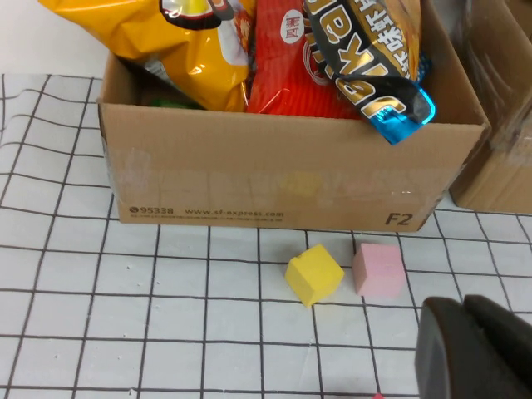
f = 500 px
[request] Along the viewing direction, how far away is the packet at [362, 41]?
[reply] 37.9 cm, roughly.
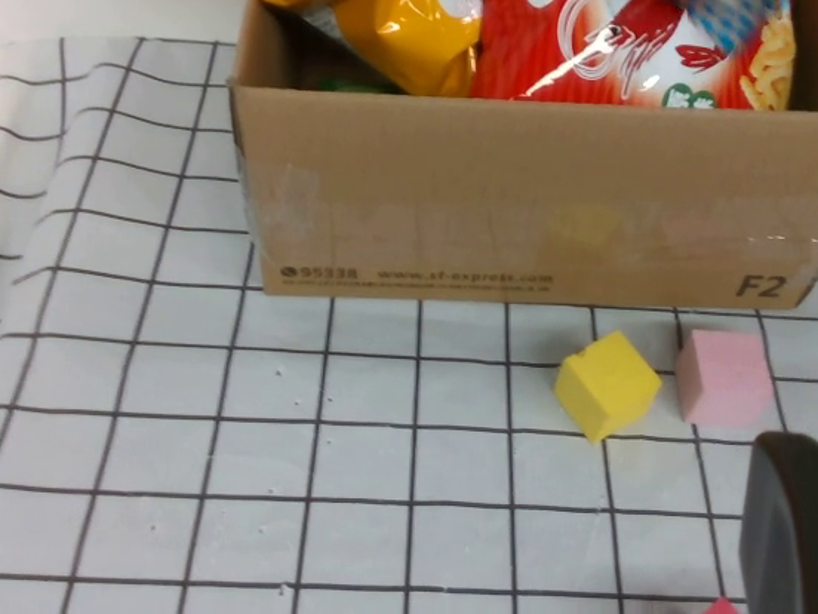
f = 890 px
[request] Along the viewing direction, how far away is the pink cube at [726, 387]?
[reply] 44.2 cm, roughly.
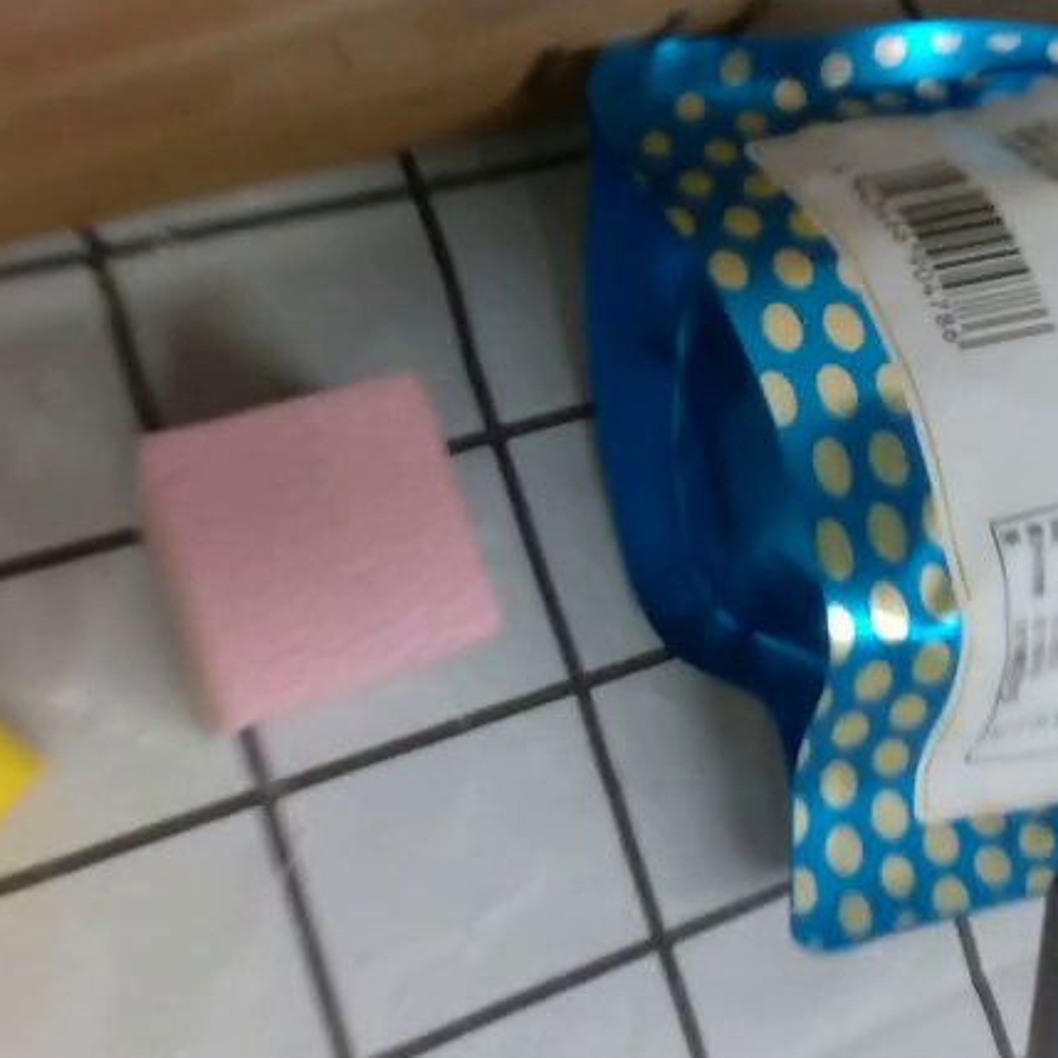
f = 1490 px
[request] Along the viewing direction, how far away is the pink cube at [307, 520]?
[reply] 18.2 cm, roughly.
